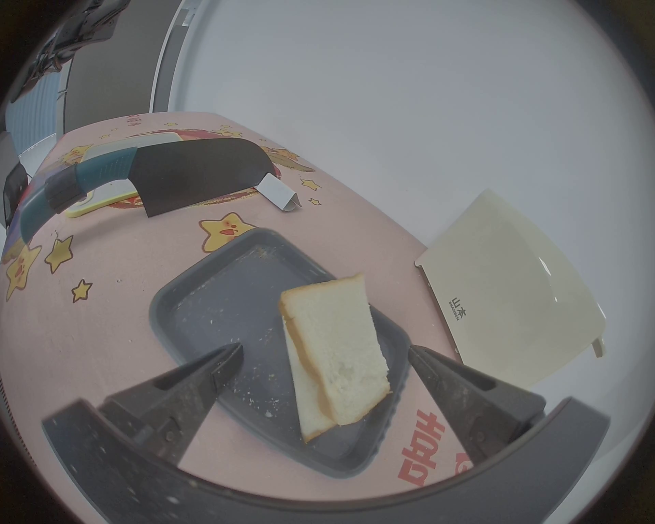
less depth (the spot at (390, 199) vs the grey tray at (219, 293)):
the grey tray at (219, 293)
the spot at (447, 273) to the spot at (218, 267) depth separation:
86 mm
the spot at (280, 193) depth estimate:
204 mm
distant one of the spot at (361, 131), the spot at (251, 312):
the spot at (361, 131)
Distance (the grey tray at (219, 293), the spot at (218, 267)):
21 mm
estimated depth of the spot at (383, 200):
364 mm
